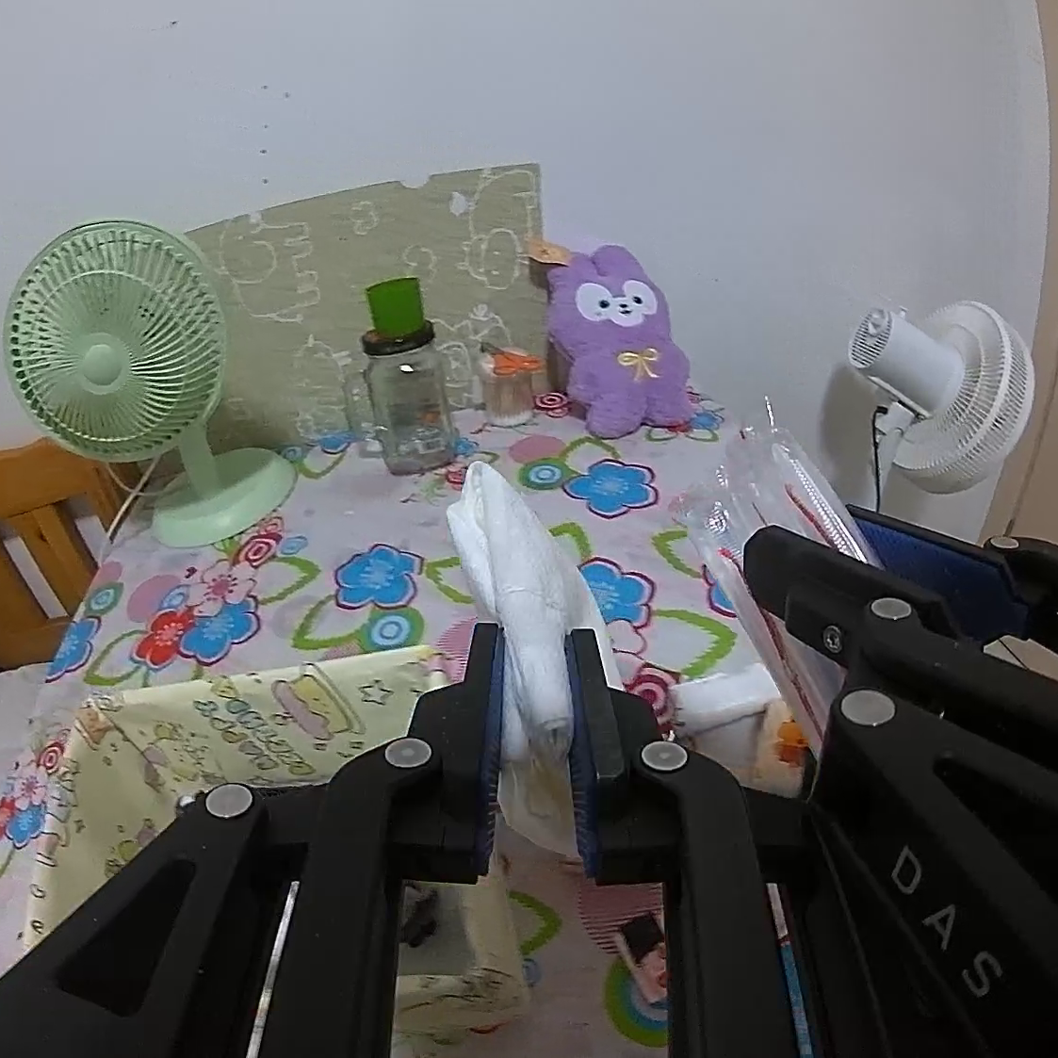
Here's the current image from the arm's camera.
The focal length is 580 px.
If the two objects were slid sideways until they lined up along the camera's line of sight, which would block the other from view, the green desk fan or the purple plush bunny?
the green desk fan
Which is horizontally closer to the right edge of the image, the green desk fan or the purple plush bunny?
the purple plush bunny
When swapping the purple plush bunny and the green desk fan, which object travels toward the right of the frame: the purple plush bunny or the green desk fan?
the green desk fan
